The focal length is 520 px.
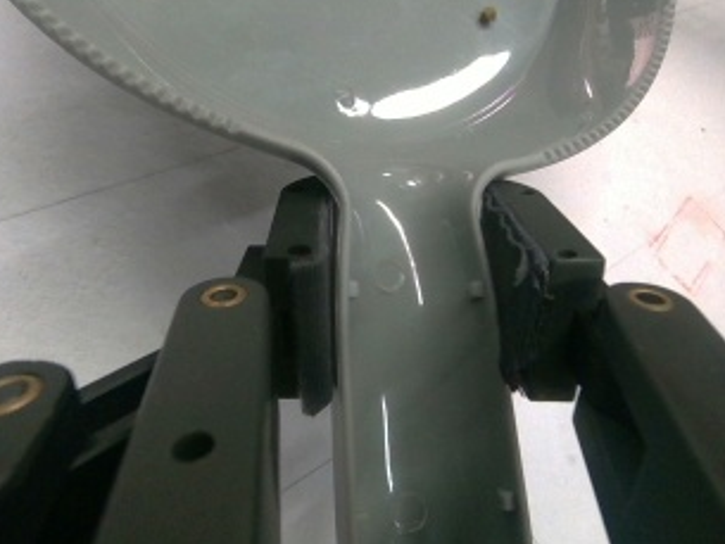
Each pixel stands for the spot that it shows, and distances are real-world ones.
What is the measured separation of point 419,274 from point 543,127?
0.05m

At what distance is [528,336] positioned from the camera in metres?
0.08

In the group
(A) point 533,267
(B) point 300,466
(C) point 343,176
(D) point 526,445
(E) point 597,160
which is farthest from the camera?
(E) point 597,160

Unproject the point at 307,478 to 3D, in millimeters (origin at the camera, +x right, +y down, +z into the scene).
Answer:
(-14, 52, 130)

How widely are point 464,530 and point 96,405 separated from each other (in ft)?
0.18

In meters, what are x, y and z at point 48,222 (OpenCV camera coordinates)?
(-0.080, -0.013, 0.133)

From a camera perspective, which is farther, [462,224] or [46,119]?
[46,119]

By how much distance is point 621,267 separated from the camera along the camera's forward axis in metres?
0.19

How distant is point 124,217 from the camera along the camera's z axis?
14.0 centimetres

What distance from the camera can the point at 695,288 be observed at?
201mm

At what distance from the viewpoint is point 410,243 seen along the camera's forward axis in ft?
0.32

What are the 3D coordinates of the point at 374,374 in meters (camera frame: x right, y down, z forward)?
(0.002, 0.017, 0.086)

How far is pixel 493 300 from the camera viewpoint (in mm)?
92

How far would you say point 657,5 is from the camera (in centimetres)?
12.2

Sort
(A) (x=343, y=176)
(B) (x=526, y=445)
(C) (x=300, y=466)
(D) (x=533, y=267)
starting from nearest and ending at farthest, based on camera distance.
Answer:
(D) (x=533, y=267), (A) (x=343, y=176), (C) (x=300, y=466), (B) (x=526, y=445)

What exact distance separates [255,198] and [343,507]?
0.328ft

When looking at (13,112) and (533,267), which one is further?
(13,112)

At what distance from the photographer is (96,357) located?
0.12 metres

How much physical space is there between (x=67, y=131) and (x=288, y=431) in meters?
0.10

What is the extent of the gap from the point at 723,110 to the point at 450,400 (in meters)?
0.26

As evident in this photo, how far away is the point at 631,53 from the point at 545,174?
8.0 centimetres

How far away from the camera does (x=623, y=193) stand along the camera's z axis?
20.7 cm
